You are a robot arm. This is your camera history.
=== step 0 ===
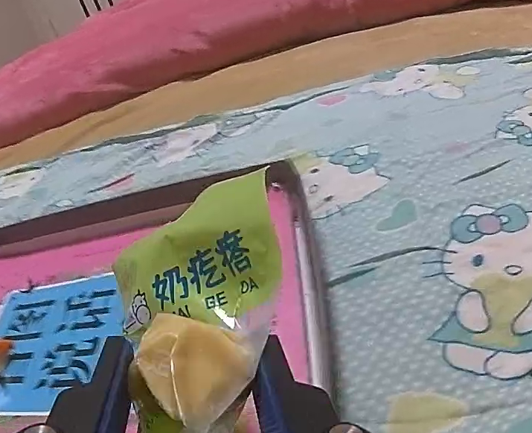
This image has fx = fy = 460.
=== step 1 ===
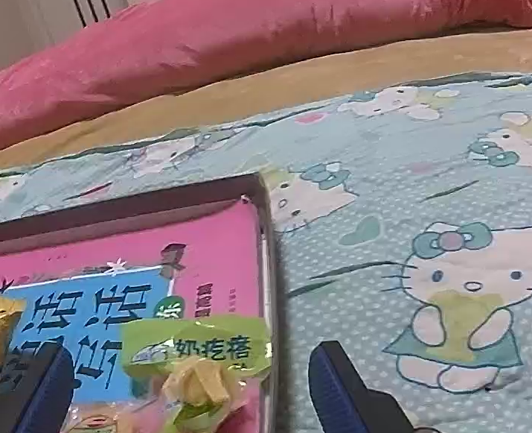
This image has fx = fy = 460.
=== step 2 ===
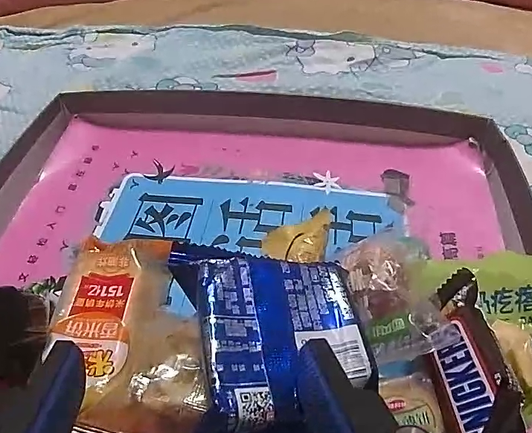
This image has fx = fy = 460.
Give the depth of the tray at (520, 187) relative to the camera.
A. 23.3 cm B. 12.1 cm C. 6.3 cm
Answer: A
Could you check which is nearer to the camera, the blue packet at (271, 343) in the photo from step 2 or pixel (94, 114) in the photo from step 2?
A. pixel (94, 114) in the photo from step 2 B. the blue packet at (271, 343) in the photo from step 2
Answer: B
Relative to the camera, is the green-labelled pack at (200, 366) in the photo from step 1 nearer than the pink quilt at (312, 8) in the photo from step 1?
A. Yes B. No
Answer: A
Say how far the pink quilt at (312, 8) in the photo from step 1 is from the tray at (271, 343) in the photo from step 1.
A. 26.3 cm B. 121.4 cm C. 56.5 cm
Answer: C
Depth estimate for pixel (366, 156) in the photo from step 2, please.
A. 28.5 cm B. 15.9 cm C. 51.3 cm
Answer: A
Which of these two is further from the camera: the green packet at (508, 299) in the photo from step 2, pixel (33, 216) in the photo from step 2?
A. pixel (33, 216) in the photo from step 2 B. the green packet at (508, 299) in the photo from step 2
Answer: A
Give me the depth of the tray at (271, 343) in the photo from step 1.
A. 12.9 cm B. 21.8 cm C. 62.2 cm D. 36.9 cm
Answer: B
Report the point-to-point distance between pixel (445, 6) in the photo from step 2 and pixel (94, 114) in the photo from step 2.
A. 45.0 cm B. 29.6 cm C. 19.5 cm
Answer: A
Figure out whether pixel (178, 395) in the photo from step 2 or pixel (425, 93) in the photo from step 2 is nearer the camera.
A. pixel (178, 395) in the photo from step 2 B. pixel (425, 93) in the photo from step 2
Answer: A
